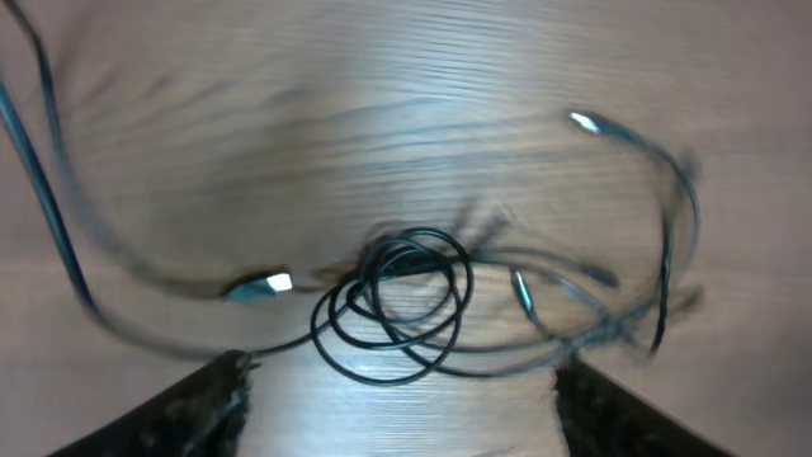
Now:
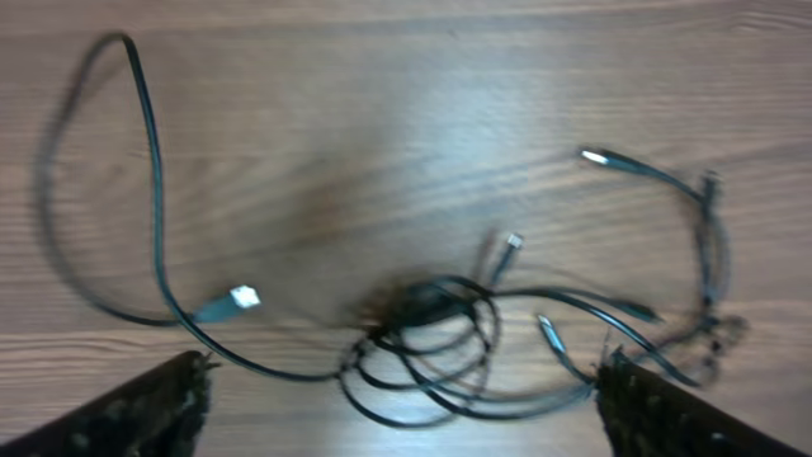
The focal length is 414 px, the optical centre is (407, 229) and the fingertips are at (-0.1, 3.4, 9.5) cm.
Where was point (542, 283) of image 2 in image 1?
[517, 244]
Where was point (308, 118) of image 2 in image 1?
[287, 43]
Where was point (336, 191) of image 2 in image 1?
[315, 127]
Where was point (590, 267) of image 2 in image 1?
[564, 229]
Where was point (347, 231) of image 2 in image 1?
[326, 171]
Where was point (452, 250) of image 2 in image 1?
[434, 201]
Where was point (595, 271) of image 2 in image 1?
[568, 233]
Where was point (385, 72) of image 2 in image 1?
out of view
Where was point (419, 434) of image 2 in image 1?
[385, 386]
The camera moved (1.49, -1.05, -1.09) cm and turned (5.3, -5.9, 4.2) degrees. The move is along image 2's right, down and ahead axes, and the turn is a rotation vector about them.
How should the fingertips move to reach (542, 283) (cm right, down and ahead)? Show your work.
Same point in image 1: (517, 244)
Lens distortion: small
Without the rotation = (517, 244) rotated by (-5.3, 5.9, -4.2) degrees = (567, 274)
Parallax in x = 567 - 542 = 25 px
Pixels from centre = 567 - 407 = 160 px
Depth = (focal length × move right - pixels from centre × move ahead) / parallax = (414 × 1.49 - 160 × (-1.09)) / 25 = (616.86 - (-174.4)) / 25 = 791.26 / 25 = 31.7 cm
Right of the camera = (x - centre x) × depth / focal length = (542 - 407) × 31.7 / 414 = 10.3 cm
Down from the camera = (y - centre y) × depth / focal length = (283 - 229) × 31.7 / 414 = 4.1 cm
From the fingertips = (right, down, depth) - fingertips = (10.3, 4.1, 31.7) - (-0.1, 3.4, 9.5) = (10.4, 0.7, 22.2) cm
Would closing now pinch that exact spot? no
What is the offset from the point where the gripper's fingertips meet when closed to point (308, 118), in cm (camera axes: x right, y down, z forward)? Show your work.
Same point in image 1: (287, 43)
Lens distortion: small
Without the rotation = (287, 43) rotated by (-5.3, 5.9, -4.2) degrees = (324, 98)
Parallax in y = 98 - 118 = -20 px
Pixels from centre = 98 - 229 = -131 px
Depth = (focal length × move down - pixels from centre × move ahead) / parallax = (414 × (-1.05) - (-131) × (-1.09)) / (-20) = (-434.7 - 142.79) / (-20) = -577.49 / (-20) = 28.9 cm
Right of the camera = (x - centre x) × depth / focal length = (308 - 407) × 28.9 / 414 = -6.9 cm
Down from the camera = (y - centre y) × depth / focal length = (118 - 229) × 28.9 / 414 = -7.7 cm
From the fingertips = (right, down, depth) - fingertips = (-6.9, -7.7, 28.9) - (-0.1, 3.4, 9.5) = (-6.8, -11.1, 19.4) cm
Would closing now pinch that exact spot? no
